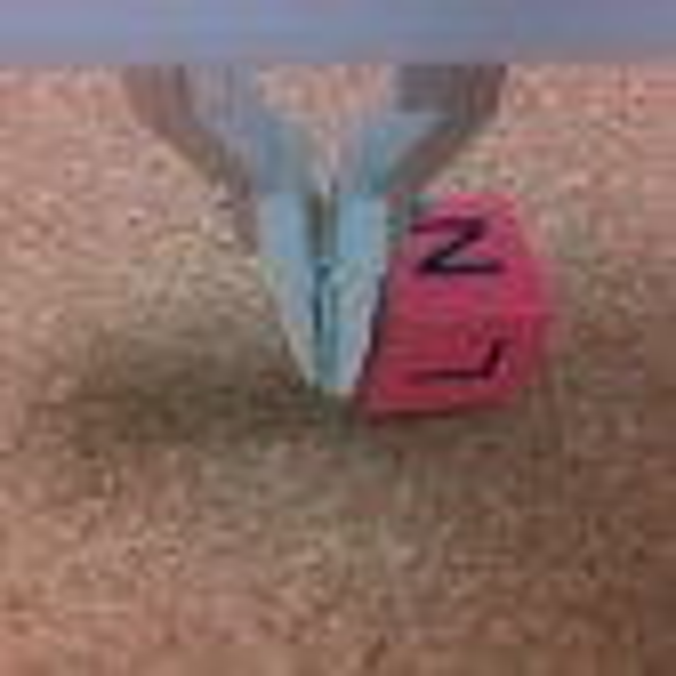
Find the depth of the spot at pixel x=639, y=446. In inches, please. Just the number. 7.4
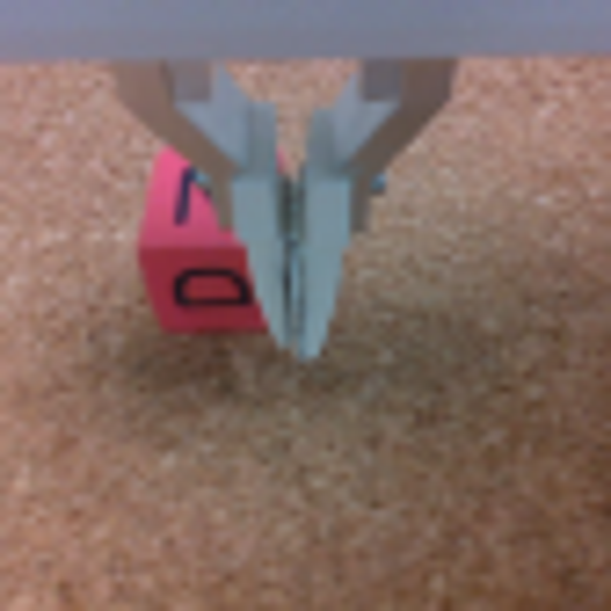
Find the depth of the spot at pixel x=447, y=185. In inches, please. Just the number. 9.5
